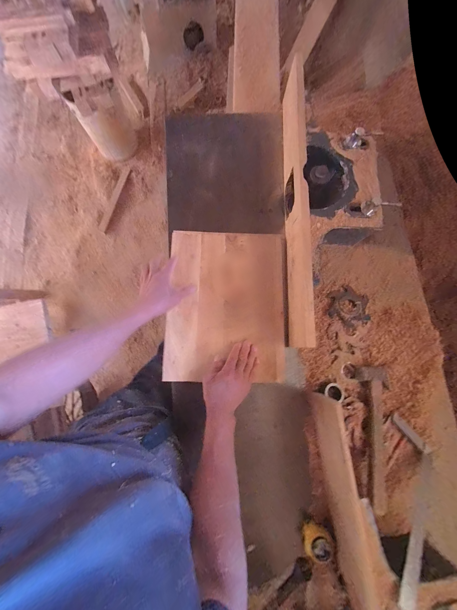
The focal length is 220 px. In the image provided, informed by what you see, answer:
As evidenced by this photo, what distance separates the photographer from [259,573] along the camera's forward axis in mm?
465

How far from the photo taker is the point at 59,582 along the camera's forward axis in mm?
154

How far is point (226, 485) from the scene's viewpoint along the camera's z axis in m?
0.355

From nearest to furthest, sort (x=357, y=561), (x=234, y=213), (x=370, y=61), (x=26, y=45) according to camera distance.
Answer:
(x=357, y=561), (x=234, y=213), (x=26, y=45), (x=370, y=61)

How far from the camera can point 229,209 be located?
63.3cm

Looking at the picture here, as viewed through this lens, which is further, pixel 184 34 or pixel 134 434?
pixel 184 34

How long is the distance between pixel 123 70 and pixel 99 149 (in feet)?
3.333

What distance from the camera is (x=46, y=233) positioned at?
1494mm

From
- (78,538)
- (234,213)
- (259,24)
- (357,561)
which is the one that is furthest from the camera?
(259,24)

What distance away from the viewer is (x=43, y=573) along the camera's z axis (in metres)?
0.152

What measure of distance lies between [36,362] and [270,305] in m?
0.464

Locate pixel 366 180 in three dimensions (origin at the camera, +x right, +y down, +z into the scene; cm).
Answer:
(32.5, -29.3, 52.0)

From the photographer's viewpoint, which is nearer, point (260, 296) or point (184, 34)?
point (260, 296)

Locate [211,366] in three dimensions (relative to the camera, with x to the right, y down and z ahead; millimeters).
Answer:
(-40, 148, 527)

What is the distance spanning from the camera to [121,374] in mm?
1268

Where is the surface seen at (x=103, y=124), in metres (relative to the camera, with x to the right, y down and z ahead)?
(-0.767, -1.110, 1.356)

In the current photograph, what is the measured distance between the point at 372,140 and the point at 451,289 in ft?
2.473

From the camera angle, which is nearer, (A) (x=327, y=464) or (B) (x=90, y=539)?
(B) (x=90, y=539)

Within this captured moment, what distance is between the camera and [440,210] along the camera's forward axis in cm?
77.6

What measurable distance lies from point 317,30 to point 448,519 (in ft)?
7.724

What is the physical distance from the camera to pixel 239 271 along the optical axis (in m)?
0.578

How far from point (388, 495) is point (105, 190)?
1989 mm

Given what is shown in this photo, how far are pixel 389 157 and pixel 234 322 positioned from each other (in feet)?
2.853
